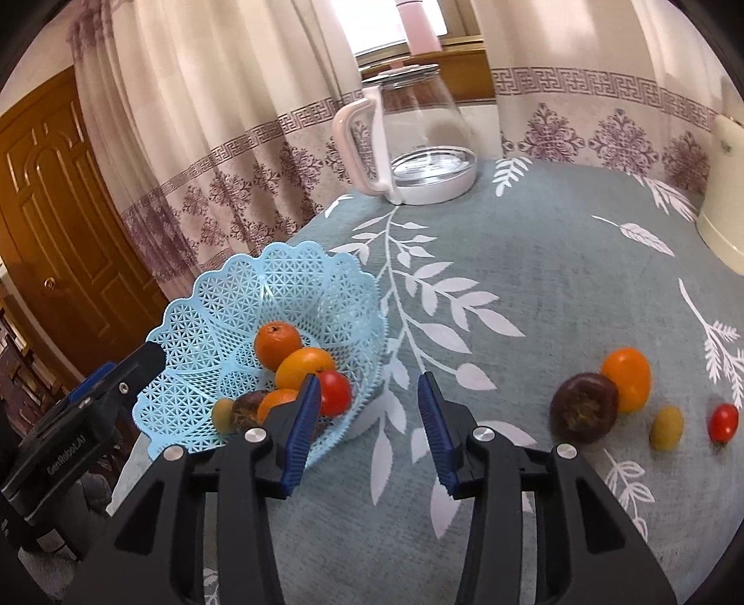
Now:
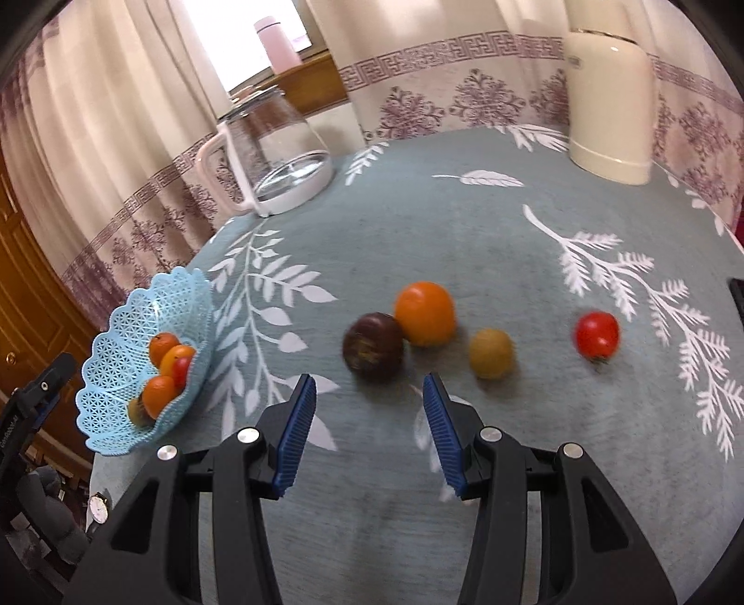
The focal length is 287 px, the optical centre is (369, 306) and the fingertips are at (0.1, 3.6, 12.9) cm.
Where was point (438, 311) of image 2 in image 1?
[642, 382]
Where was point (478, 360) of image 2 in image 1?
[666, 435]
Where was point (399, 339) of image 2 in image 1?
[615, 406]
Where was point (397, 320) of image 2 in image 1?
[616, 386]
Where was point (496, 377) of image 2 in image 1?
[666, 449]
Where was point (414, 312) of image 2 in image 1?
[627, 380]
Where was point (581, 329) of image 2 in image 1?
[716, 416]
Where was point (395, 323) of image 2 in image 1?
[615, 389]
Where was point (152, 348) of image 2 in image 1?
[264, 339]
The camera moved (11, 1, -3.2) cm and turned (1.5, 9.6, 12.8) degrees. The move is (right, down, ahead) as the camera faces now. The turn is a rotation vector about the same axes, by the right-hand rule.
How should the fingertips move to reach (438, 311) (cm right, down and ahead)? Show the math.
In image 1: (642, 382)
Lens distortion: too large to triangulate
Depth by eye ~ 16.1 cm
Right of the camera = (x - centre x) * depth / focal length = (438 - 369) * 16.1 / 287 = 3.9 cm
Down from the camera = (y - centre y) * depth / focal length = (311 - 306) * 16.1 / 287 = 0.3 cm
Offset = (right, down, depth) - fingertips = (3.9, 0.3, 16.1) - (0.1, 3.6, 12.9) = (3.8, -3.3, 3.2) cm
Is that point where the fingertips would close? no
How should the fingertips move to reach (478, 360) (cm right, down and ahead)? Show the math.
In image 1: (666, 435)
Lens distortion: too large to triangulate
Depth by eye ~ 14.2 cm
Right of the camera ~ 5.7 cm
Down from the camera ~ 2.8 cm
Offset = (right, down, depth) - fingertips = (5.7, 2.8, 14.2) - (0.1, 3.6, 12.9) = (5.6, -0.8, 1.3) cm
Is that point where the fingertips would close? no
